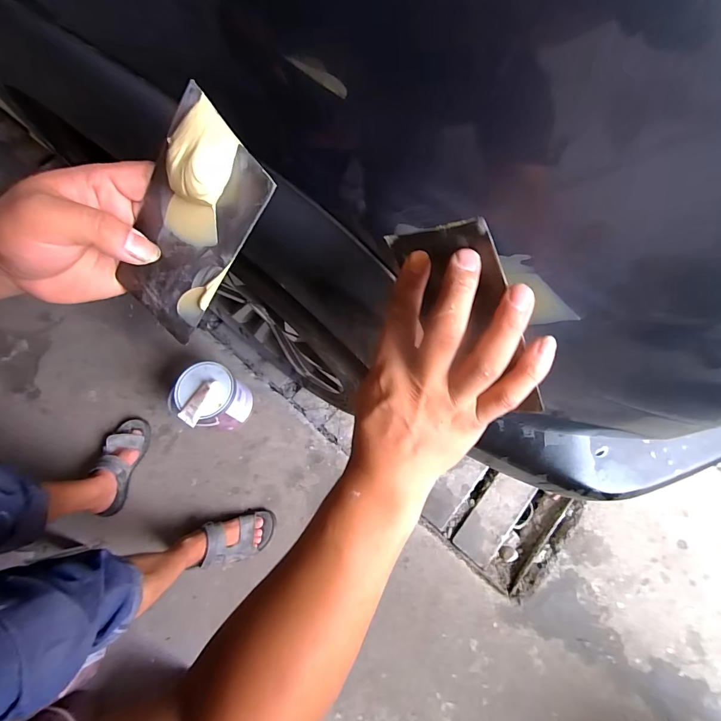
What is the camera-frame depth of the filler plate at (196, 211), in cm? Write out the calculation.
Opposite edges: (193, 82), (180, 342)
Real size across the line of sight ~ 15.9 cm
Apparent size = sqrt((193 - 180)**2 + (342 - 82)**2) = 260 px
Focal length ~ 370 px
Distance = focal length * real size / apparent size = 370 * 15.9 / 260 = 22.6 cm
